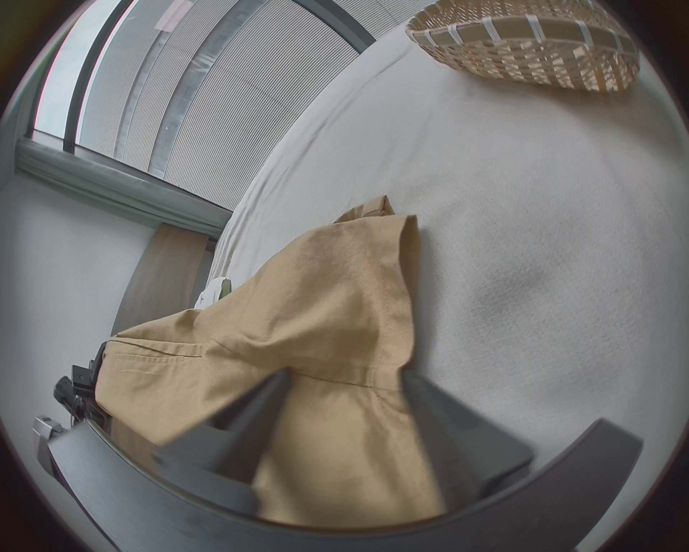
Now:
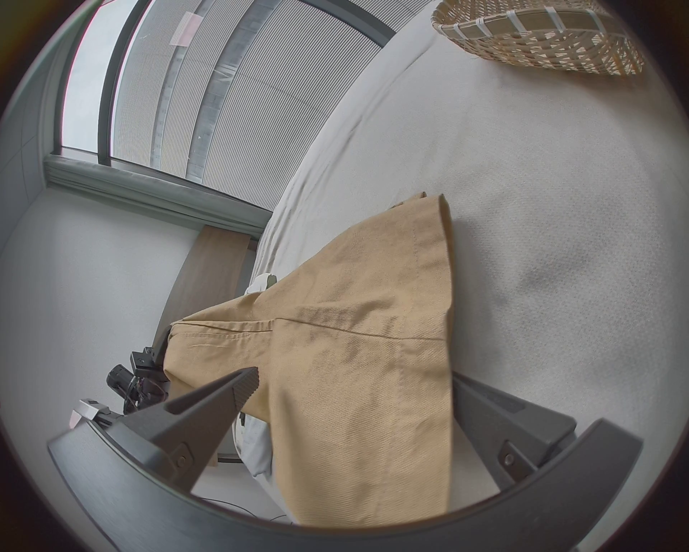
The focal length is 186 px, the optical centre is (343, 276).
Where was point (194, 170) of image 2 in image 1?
[157, 163]
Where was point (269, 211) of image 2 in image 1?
[230, 211]
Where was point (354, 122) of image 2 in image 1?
[319, 125]
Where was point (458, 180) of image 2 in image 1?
[410, 190]
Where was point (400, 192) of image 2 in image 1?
[352, 199]
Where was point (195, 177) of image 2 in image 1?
[158, 170]
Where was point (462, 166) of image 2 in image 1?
[415, 175]
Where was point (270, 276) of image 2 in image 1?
[225, 281]
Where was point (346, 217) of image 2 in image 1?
[299, 222]
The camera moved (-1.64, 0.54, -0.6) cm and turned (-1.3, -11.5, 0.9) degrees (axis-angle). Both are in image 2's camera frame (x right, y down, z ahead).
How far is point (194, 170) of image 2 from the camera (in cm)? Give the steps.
Match in image 1: (157, 163)
Lens distortion: too large to triangulate
Estimated depth ≈ 100.1 cm
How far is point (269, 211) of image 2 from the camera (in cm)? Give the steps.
Match in image 1: (230, 211)
Lens distortion: too large to triangulate
Estimated depth ≈ 130.6 cm
